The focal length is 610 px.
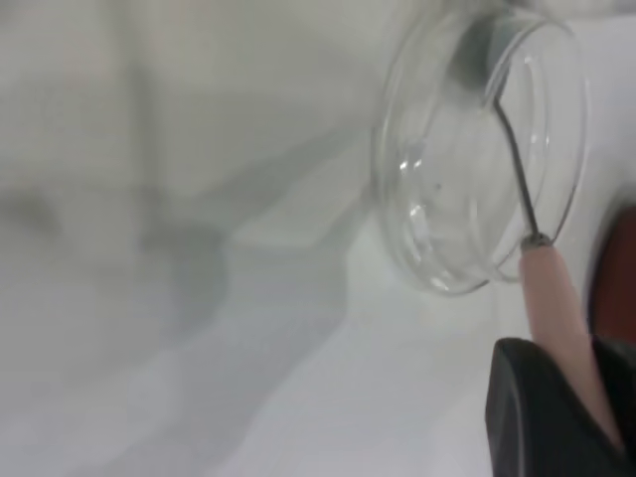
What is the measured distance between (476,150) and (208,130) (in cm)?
10.5

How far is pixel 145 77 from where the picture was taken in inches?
4.58

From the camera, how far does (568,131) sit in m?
0.249

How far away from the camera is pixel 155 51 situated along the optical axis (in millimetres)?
117

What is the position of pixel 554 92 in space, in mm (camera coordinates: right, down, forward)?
(87, -58, 232)

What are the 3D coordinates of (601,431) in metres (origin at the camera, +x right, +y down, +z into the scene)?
(0.042, 0.028, 0.093)

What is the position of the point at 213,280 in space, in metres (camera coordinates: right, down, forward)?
(-0.025, 0.008, 0.138)

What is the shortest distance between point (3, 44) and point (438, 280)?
146 mm

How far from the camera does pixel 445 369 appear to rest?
22.1cm

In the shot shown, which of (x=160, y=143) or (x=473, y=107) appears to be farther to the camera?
(x=473, y=107)

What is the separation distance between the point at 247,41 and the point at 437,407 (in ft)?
0.491

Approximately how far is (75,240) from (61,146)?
1.7cm

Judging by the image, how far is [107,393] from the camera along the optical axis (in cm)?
12.6

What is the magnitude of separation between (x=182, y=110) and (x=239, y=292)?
0.045 meters

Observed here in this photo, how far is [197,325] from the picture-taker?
13.8 cm

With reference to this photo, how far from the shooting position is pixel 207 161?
130 millimetres

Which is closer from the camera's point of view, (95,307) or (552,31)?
(95,307)

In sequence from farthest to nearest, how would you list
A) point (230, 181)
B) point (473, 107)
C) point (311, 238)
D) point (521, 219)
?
point (521, 219) > point (473, 107) > point (311, 238) > point (230, 181)

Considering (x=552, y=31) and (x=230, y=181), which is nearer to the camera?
(x=230, y=181)

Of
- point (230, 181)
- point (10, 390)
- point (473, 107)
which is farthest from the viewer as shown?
point (473, 107)

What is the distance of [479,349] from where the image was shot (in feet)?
0.773

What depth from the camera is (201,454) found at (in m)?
0.147
